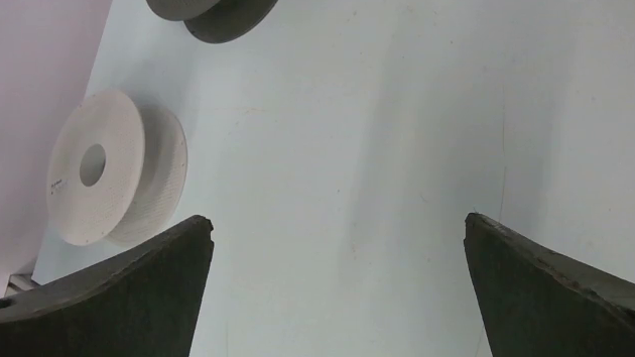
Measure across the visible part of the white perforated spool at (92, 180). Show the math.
Actual size: about 19.5 cm
Opposite edges: (76, 244), (115, 91)
Size in pixels = sqrt((115 - 76)^2 + (244 - 91)^2) = 158 px
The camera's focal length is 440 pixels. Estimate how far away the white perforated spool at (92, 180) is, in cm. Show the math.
Depth = focal length * actual size / size in pixels = 440 * 19.5 / 158 = 54.3 cm
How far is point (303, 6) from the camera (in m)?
0.503
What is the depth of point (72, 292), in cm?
8.0
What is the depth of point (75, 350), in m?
0.072
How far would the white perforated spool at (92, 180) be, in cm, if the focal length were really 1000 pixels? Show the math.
Depth = focal length * actual size / size in pixels = 1000 * 19.5 / 158 = 123.4 cm
